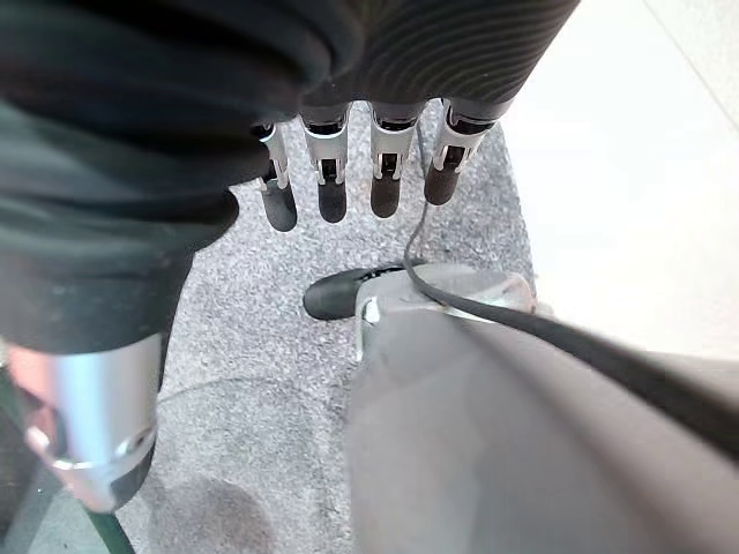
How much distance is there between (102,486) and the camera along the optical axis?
2.53 inches

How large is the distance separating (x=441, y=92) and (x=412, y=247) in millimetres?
485

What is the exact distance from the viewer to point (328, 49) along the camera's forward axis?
56 mm

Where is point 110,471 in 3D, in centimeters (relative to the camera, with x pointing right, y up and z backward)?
(-4.2, -3.1, -6.4)

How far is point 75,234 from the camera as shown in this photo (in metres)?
0.047

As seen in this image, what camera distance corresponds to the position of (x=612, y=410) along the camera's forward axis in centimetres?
11.8

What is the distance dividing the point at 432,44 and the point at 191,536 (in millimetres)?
755

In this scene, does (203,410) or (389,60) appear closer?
(389,60)

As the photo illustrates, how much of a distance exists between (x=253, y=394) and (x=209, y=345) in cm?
10.4

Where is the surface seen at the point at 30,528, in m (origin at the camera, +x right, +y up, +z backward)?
(-0.548, -0.401, -0.618)

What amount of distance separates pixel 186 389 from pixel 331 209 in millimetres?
537

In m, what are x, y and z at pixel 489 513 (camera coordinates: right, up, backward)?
(0.047, -0.075, -0.126)

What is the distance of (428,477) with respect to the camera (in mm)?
148

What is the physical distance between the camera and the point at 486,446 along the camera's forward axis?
151 mm

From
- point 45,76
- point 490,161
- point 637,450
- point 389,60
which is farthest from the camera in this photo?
point 490,161

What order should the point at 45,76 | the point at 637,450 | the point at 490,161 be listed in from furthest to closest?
the point at 490,161 → the point at 637,450 → the point at 45,76

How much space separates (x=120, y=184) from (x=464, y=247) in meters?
0.559

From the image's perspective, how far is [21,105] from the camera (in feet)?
0.125

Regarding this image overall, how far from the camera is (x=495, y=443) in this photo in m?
0.151

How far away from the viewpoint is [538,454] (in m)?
0.137

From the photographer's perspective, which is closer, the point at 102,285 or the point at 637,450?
the point at 102,285

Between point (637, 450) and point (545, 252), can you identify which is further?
point (545, 252)

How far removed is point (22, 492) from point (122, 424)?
824 millimetres
